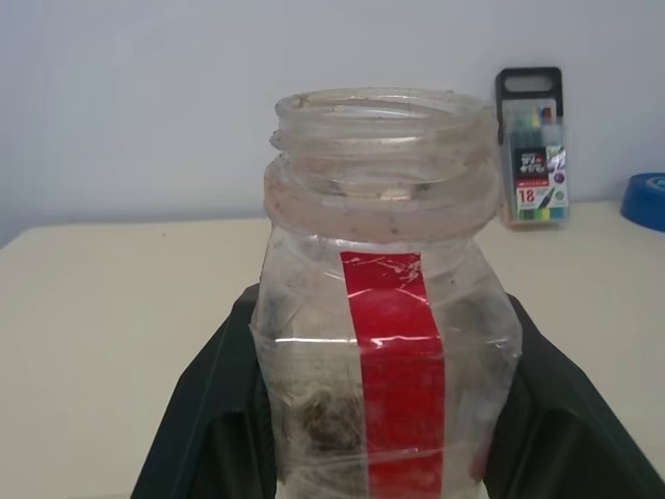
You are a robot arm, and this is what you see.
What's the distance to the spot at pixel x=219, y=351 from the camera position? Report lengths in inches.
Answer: 2.7 inches
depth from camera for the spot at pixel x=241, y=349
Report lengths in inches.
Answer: 2.7 inches
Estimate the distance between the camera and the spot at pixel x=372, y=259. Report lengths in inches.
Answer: 2.6 inches
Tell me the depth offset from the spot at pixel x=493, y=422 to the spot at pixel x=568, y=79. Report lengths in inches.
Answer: 17.5 inches
